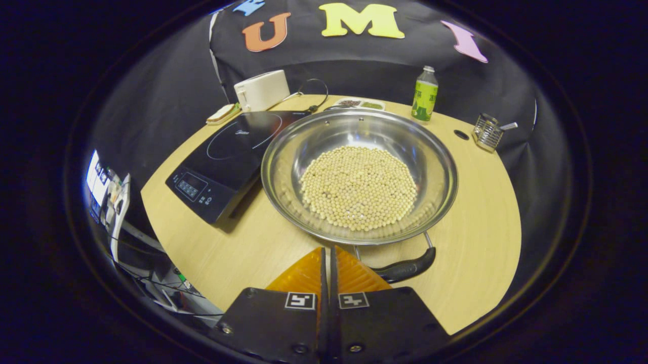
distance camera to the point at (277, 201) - 173 mm
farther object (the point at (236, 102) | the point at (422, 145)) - the point at (236, 102)
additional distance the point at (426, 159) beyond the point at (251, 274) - 55 mm
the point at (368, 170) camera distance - 259 mm
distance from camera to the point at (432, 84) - 269 mm
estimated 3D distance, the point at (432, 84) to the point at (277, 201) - 471 mm
